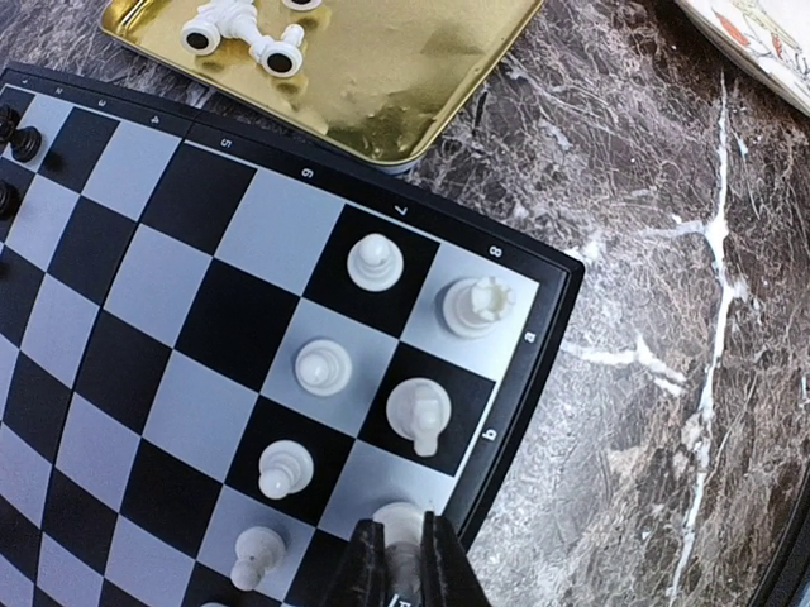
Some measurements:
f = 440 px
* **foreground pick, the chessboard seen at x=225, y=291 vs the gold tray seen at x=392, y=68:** The chessboard
